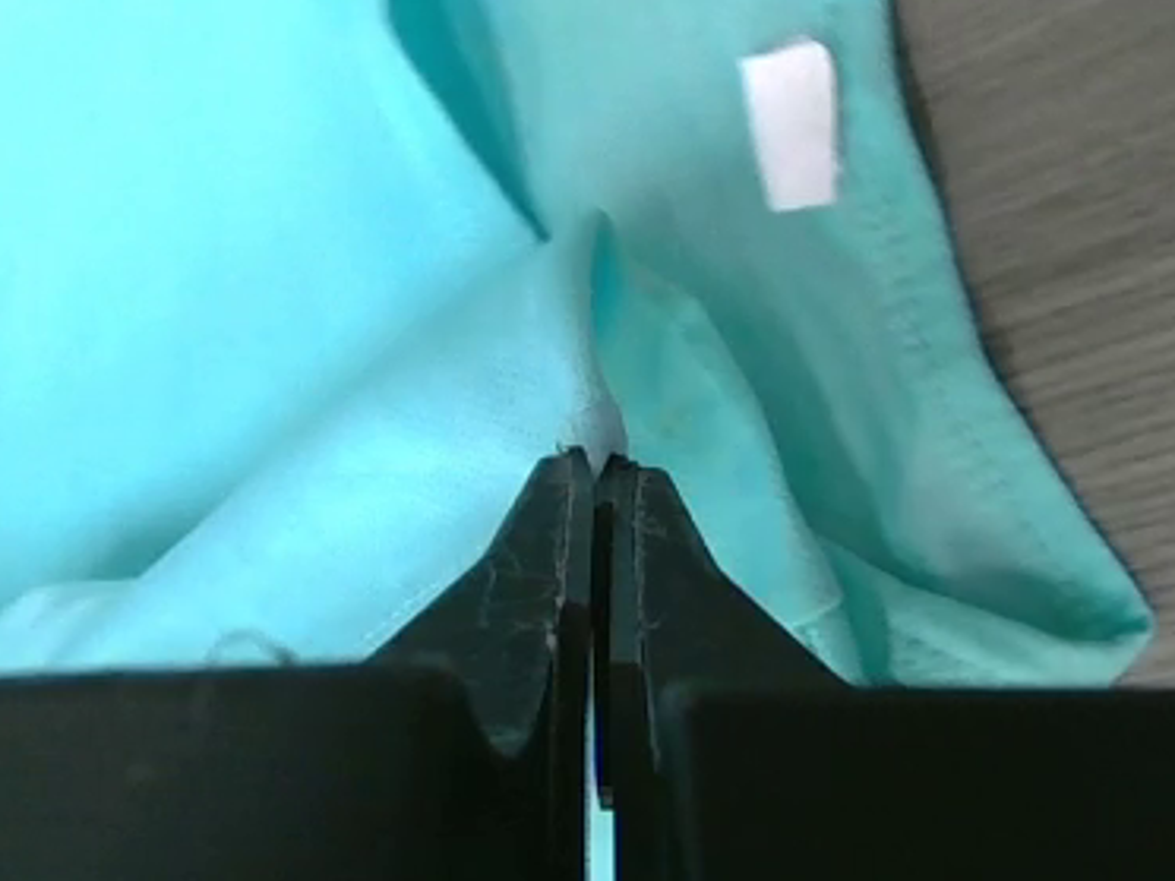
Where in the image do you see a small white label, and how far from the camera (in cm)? (794, 124), 19.6 cm
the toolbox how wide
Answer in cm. No toolbox in view, so I can't say.
